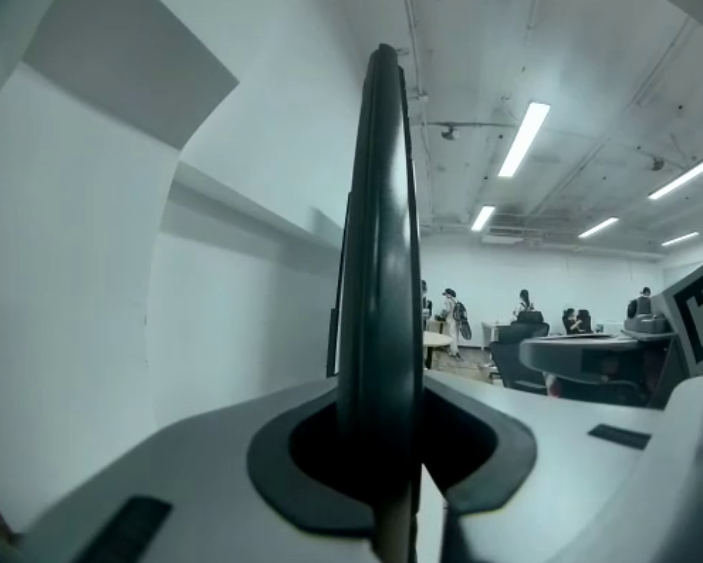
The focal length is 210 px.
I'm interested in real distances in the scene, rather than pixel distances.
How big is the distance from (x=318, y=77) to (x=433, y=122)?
62.23 inches

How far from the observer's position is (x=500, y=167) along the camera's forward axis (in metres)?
2.009

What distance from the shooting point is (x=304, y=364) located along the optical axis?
1.268 m

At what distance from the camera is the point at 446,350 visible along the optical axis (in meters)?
4.280

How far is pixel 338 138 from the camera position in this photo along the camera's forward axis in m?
1.131

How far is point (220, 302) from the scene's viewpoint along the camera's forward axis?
0.738m

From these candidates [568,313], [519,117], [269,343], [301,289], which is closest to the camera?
[269,343]

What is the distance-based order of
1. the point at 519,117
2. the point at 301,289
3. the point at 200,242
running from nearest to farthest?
the point at 200,242 → the point at 301,289 → the point at 519,117

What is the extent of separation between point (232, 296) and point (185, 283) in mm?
197

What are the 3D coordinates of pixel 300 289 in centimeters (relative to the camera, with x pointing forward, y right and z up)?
(120.1, -28.7, -4.4)

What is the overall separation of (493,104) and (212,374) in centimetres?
295.1

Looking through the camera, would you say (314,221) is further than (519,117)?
No

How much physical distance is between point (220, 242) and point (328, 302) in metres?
0.899

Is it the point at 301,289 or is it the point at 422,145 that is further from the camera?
the point at 422,145

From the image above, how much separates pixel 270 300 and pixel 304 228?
0.369 metres

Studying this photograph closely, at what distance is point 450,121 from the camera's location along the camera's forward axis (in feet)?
6.270

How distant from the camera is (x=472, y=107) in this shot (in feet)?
5.254

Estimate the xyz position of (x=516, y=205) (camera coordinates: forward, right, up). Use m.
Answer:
(3.503, 3.383, 1.574)

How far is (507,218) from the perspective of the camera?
394.6cm

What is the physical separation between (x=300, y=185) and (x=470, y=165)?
3085mm

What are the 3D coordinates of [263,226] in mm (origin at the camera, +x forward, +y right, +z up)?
(903, -389, 235)

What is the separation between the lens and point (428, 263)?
489.0cm

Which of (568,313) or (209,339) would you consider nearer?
(209,339)
